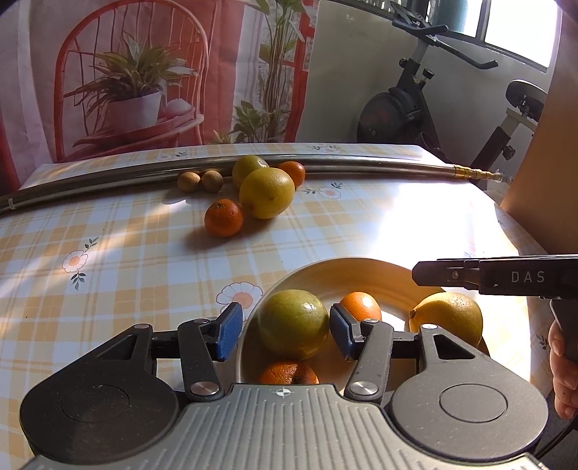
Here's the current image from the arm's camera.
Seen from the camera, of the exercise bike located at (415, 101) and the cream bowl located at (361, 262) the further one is the exercise bike.
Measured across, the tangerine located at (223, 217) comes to 3.9 centimetres.
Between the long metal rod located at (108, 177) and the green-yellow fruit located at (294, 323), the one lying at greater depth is the long metal rod.
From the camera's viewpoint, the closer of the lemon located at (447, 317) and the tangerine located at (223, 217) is the lemon.
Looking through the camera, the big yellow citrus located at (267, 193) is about 26.4 centimetres away.
